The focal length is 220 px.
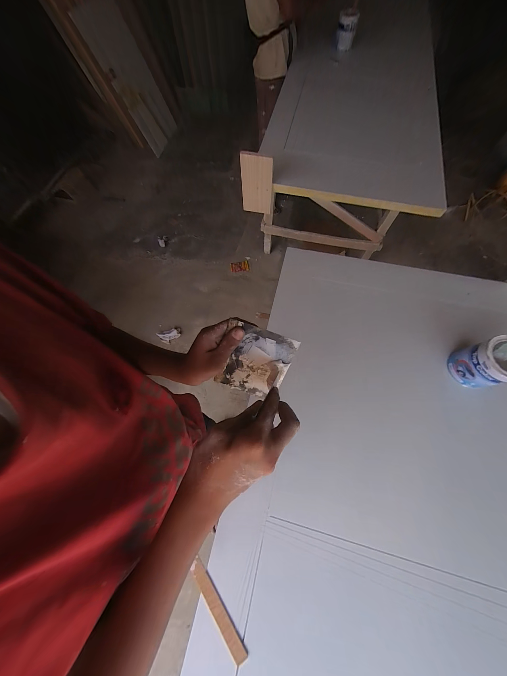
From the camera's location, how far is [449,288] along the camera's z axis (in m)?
0.718

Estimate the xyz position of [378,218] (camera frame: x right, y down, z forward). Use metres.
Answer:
(0.764, -0.727, 1.373)

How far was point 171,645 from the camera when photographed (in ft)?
3.451

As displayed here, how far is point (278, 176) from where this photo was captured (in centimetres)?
111.3

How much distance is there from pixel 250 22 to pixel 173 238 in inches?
56.66

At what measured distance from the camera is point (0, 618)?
0.457 feet

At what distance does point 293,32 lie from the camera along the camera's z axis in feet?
3.803

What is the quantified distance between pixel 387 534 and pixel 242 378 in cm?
57.0

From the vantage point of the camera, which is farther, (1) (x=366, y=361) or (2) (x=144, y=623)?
(1) (x=366, y=361)

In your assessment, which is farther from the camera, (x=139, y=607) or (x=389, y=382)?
(x=389, y=382)

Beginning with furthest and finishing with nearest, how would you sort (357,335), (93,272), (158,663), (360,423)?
(93,272) → (158,663) → (357,335) → (360,423)

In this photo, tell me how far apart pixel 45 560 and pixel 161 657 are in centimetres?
161.0

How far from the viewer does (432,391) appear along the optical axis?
0.693 meters

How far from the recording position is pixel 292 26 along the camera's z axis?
1.119 meters

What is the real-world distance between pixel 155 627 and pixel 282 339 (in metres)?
0.317

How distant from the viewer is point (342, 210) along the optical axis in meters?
1.412

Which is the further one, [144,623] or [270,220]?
[270,220]

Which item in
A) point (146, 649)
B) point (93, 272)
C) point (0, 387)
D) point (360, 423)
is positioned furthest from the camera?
point (93, 272)

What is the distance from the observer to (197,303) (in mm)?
1778

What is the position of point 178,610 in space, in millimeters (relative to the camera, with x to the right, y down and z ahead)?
(-358, 1293, 1067)

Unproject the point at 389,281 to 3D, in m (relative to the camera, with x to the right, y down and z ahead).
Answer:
(0.448, -0.186, 0.743)

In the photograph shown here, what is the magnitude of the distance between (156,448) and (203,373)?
0.125 meters

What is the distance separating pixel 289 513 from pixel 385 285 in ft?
2.384
